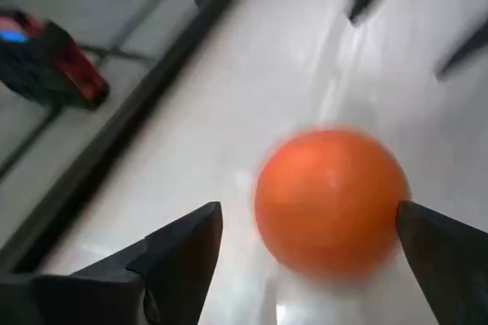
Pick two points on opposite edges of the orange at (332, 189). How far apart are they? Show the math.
True size ≈ 6.5 cm
Edge pixels: (307, 275), (350, 131)
Size in pixels = √((350 - 307)² + (275 - 131)²) = 150 px
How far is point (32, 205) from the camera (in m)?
0.189
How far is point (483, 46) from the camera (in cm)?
14.5
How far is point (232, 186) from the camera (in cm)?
19.7
